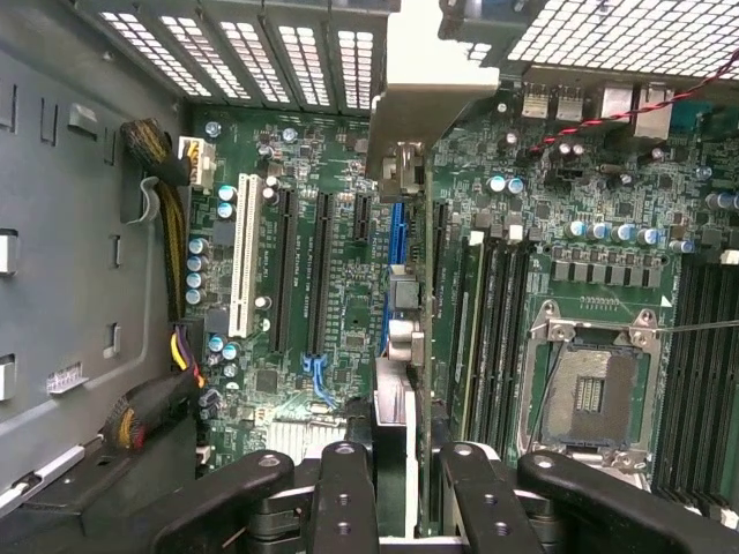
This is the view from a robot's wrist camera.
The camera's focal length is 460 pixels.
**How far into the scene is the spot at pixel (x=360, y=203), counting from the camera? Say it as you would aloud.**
Twenty-four centimetres.

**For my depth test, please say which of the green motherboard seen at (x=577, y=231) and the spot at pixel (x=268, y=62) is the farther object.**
The green motherboard seen at (x=577, y=231).

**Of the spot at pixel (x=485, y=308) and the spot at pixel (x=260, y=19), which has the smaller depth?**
The spot at pixel (x=260, y=19).

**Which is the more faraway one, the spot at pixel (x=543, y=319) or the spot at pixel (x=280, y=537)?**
The spot at pixel (x=543, y=319).

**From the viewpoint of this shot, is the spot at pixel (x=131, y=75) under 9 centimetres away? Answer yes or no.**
No.

